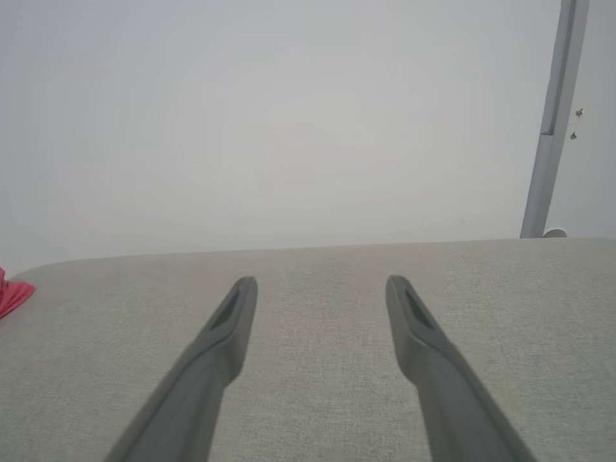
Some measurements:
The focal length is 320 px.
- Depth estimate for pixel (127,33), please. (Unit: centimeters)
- Roughly 51cm from the viewpoint.
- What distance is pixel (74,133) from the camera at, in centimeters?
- Roughly 61cm.
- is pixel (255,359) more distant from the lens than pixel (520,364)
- Yes
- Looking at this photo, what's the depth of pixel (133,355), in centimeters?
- Roughly 31cm.
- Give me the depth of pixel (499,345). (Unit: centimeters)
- Around 26cm.
